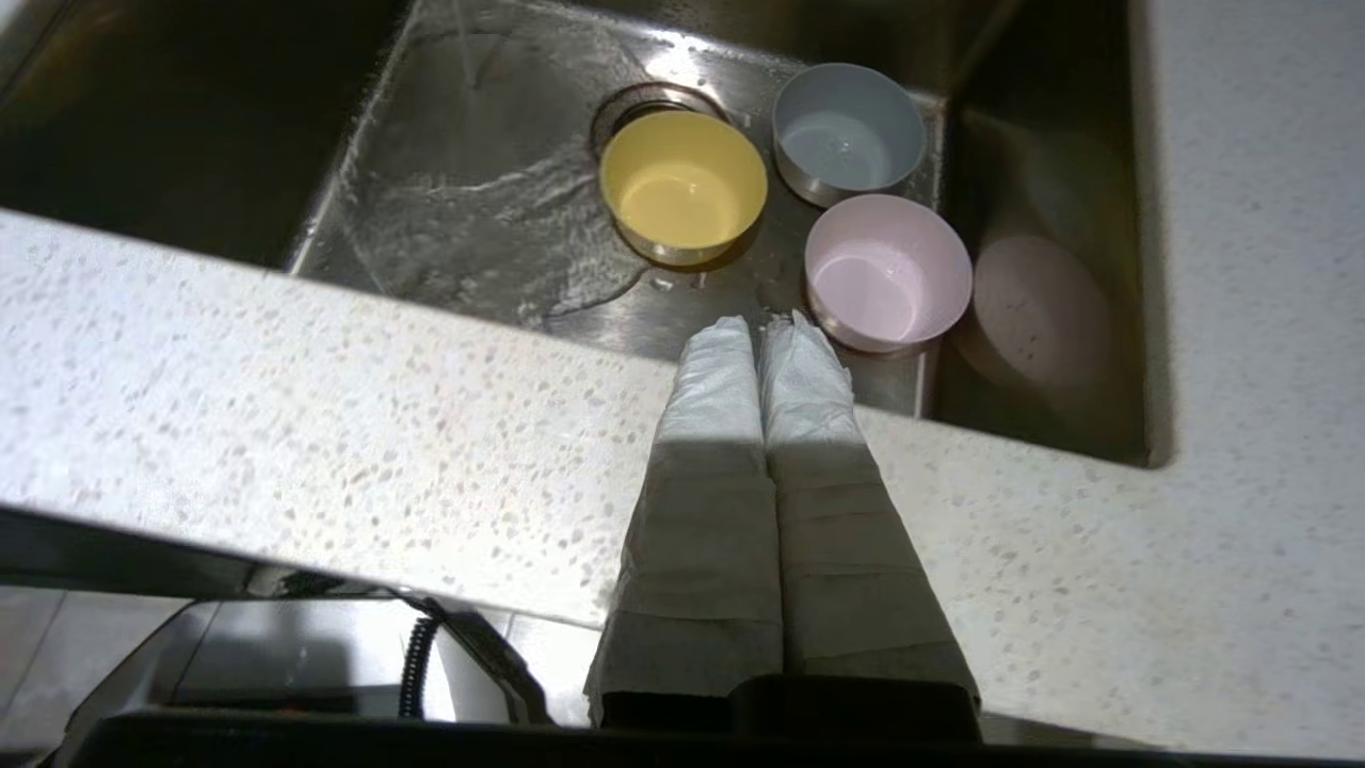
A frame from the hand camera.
Q: What does the pink bowl @ column 886, row 269 measure across (cm)?
A: 10.5 centimeters
Q: For this image, determine the depth of the pink bowl @ column 886, row 269. (Unit: cm)
A: 46.7 centimeters
Q: please estimate depth for the yellow-green bowl @ column 684, row 185
(Unit: cm)
A: 49.3 centimeters
